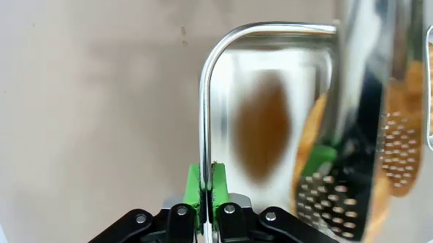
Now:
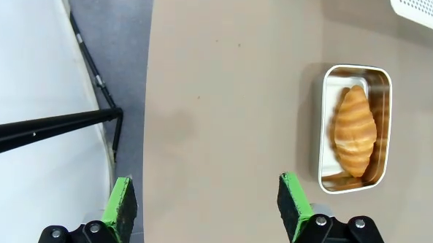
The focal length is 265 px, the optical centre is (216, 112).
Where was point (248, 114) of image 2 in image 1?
[51, 112]
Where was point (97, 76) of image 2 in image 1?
hidden
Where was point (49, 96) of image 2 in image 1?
out of view
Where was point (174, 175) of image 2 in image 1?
[4, 184]
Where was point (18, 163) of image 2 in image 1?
out of view
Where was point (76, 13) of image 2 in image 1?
hidden
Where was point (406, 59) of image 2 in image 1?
out of view
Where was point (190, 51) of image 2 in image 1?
out of view
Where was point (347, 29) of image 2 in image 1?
out of view
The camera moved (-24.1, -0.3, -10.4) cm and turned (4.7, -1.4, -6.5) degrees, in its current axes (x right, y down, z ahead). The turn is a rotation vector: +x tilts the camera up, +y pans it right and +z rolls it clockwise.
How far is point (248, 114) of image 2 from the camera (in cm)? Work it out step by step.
In image 1: (51, 112)
Lens distortion: too large to triangulate
Depth: about 38.8 cm
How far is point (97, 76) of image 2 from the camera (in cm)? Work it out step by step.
In image 1: hidden, so can't triangulate
Depth: about 127.4 cm
